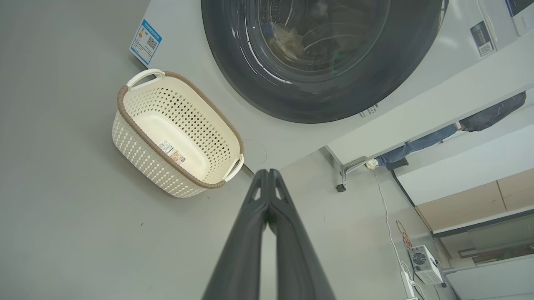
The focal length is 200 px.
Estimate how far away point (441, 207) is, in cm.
373.1
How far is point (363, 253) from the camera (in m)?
1.206
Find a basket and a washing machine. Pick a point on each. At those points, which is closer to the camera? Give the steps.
Basket: at (177, 138), depth ≈ 60.5 cm
Washing machine: at (299, 63), depth ≈ 52.7 cm
Compare the depths: 52.7 < 60.5
Closer: washing machine
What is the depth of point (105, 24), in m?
0.609
